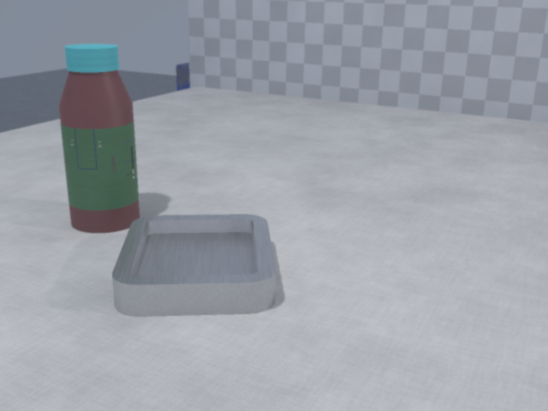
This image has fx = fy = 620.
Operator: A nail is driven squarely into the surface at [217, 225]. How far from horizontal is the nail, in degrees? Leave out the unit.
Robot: 0
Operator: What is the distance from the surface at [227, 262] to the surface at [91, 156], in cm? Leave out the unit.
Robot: 10.8
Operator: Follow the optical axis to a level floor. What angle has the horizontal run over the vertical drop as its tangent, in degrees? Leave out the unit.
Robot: 70
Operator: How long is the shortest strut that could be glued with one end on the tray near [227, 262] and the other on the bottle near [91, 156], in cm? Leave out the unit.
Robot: 2.6
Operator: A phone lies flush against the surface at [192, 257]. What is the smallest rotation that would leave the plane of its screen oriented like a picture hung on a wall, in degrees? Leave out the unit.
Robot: 90
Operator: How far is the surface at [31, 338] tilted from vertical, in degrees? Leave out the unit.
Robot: 90
